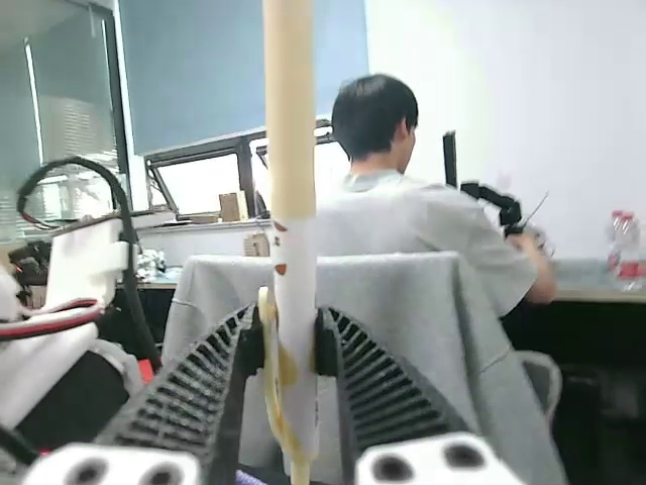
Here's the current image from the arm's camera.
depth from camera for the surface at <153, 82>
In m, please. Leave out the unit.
3.02
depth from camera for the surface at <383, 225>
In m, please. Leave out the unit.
0.72
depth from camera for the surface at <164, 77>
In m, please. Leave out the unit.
2.97
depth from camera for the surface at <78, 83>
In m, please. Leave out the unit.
3.17
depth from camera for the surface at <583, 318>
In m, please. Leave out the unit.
1.47
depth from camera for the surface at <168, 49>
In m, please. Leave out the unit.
2.92
